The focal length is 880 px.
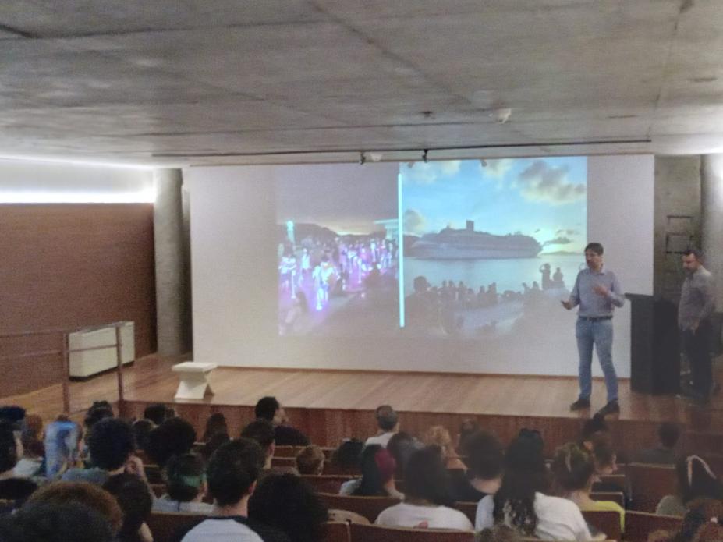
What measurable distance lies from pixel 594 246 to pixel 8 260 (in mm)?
5894

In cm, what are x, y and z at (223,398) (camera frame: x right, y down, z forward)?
(-136, 126, 867)

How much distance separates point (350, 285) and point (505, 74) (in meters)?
6.21

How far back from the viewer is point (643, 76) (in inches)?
167

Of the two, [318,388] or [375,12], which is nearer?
[375,12]

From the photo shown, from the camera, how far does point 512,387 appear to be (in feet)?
29.6

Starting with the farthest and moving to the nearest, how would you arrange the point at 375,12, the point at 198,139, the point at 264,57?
1. the point at 198,139
2. the point at 264,57
3. the point at 375,12

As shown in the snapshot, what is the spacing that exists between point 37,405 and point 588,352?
17.4 ft

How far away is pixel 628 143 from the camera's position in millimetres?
8195

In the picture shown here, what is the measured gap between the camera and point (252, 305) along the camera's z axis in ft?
34.3

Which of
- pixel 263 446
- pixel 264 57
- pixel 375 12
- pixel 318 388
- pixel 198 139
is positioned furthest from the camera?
pixel 318 388

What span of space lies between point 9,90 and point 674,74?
10.6 ft

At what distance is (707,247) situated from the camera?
9.97 m

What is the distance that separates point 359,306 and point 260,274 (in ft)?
4.12

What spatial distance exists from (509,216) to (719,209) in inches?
89.8

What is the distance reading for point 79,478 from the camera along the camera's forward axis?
135 inches

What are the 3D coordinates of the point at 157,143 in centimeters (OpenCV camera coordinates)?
(-176, -110, 756)

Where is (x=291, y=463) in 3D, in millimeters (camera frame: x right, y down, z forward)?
(-388, 1064, 4852)

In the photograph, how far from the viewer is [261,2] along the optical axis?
2.70 metres

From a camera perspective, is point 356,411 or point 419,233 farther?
point 419,233

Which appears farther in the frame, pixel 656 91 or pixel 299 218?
pixel 299 218

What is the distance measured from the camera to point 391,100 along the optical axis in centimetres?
500

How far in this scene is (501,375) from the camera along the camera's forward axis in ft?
31.7
